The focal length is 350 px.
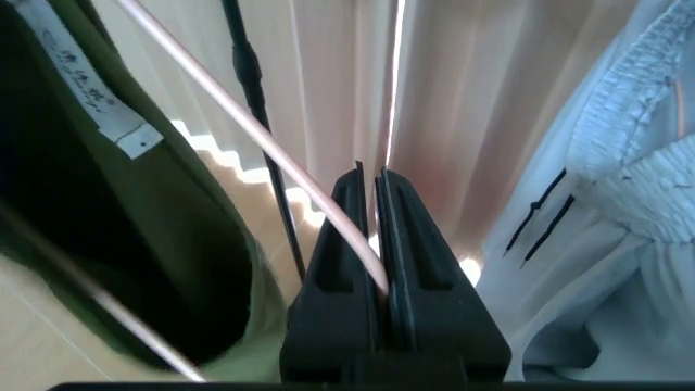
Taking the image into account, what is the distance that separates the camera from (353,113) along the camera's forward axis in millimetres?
785

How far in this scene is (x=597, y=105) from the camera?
0.238 metres

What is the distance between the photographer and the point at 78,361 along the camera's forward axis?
3.416 ft

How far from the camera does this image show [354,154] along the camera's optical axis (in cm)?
90.6

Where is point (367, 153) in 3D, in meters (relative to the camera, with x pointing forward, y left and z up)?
(0.877, -0.056, 0.104)

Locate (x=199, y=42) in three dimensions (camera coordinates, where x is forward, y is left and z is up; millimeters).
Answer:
(856, 357, 374)

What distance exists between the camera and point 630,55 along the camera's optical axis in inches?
8.81

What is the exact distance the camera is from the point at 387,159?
863mm

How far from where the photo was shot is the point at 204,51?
0.877 m

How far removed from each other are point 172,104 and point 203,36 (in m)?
0.393

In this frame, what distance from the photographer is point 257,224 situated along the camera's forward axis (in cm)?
123.8

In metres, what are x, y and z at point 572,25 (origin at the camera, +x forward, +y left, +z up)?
(0.468, -0.308, 0.230)

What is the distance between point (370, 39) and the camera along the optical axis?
2.076 ft
